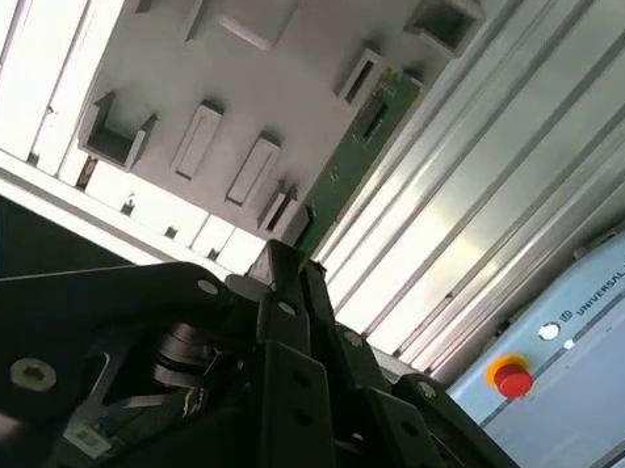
Tell me if the red button would slide into a 1 centimeter opening without touching the sides.
Answer: No
Which is the more faraway one, the grey plastic tray or the red button?
Answer: The red button
